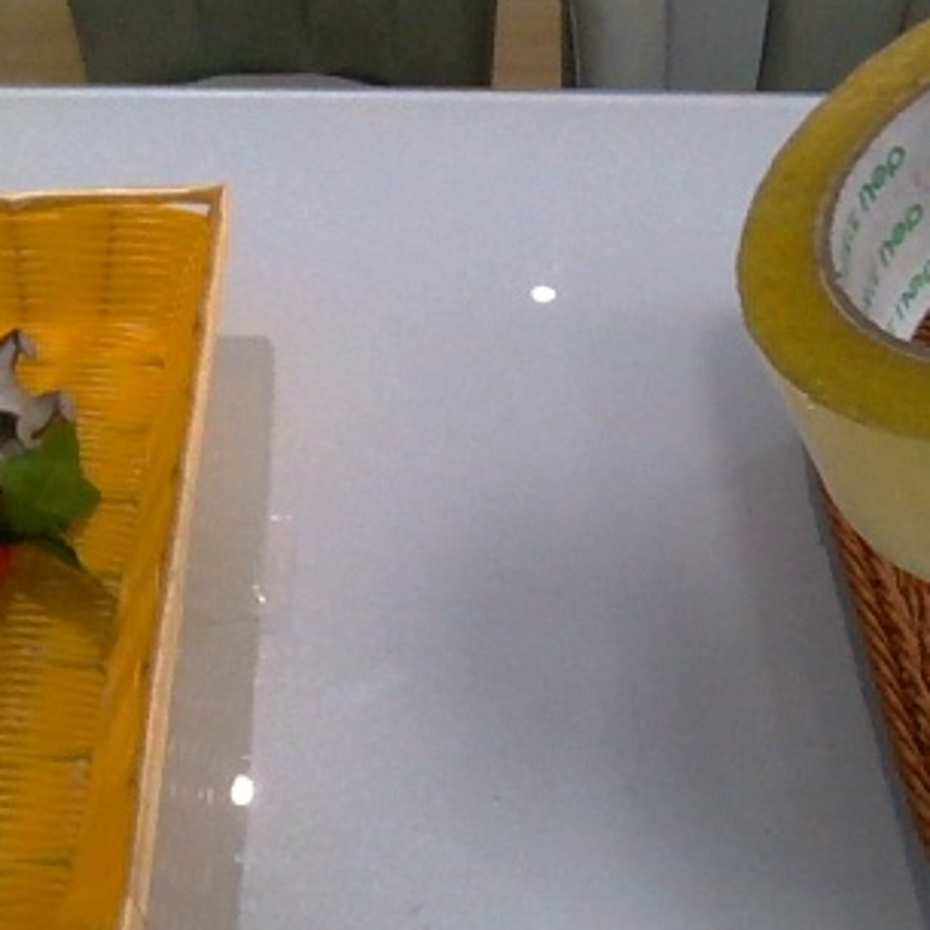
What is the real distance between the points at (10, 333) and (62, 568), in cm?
12.7
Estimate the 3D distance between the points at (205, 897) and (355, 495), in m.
0.204
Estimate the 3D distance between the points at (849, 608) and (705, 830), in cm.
10.0
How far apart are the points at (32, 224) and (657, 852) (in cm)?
43.9
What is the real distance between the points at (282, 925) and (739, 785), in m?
0.186
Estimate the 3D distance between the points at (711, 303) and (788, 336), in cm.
2.1
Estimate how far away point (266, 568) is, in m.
0.527
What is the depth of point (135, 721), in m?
0.404
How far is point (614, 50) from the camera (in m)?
1.086
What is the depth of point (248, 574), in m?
0.524
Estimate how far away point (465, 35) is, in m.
1.283
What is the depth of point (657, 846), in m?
0.460
